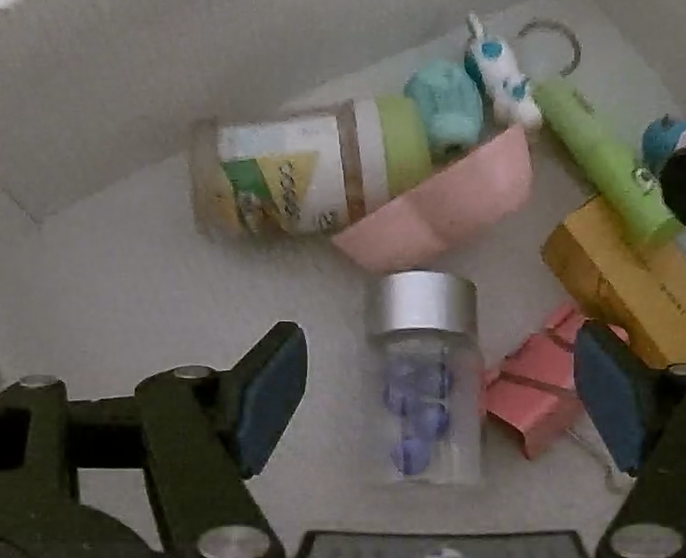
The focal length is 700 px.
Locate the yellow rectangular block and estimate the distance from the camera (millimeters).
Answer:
(647, 299), 205 millimeters

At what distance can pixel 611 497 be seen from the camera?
0.21 metres

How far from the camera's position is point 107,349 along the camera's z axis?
23.3 cm

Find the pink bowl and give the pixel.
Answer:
[449,205]

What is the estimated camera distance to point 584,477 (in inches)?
8.46

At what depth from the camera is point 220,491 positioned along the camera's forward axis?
76 millimetres

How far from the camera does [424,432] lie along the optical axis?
0.694 ft

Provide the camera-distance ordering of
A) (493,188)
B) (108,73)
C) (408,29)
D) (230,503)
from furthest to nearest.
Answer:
(408,29)
(493,188)
(108,73)
(230,503)

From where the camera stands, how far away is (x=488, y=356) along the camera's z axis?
22.9cm

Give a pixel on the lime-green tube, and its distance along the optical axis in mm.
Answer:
(603,172), 218 mm

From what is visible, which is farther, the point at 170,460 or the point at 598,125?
the point at 598,125

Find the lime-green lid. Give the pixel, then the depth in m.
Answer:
(403, 139), 0.217 m

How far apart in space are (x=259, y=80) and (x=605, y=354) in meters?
0.16

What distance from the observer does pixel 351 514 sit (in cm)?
21.6

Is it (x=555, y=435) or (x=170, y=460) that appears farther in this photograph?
(x=555, y=435)

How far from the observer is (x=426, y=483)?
0.21 meters

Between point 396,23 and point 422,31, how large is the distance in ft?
0.05

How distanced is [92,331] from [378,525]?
0.12 metres

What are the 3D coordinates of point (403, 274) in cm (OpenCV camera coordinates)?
(1.8, -0.1, 21.2)

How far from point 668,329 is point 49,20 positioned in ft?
0.66

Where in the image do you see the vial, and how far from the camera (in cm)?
[425, 373], 21.4 cm

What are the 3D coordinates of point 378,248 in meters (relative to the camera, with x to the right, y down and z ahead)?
(0.011, -0.010, 0.221)
